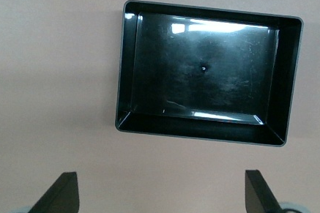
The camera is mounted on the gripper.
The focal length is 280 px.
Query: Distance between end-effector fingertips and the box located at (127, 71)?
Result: The box located at (127, 71) lies roughly 17.1 in from the fingertips.
